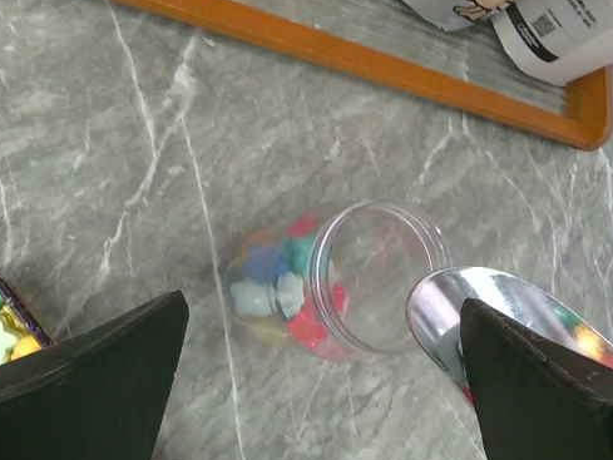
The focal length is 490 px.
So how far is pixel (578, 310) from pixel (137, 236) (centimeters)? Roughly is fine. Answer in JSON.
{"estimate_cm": 37}
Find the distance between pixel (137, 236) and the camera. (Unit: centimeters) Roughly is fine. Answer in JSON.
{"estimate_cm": 28}
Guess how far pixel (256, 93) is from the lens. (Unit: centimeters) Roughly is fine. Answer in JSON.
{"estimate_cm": 32}
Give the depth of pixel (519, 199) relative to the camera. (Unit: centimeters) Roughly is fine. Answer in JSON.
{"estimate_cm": 40}
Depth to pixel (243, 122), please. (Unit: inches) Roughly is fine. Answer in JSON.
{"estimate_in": 12}
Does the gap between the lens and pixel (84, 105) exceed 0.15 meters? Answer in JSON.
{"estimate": true}
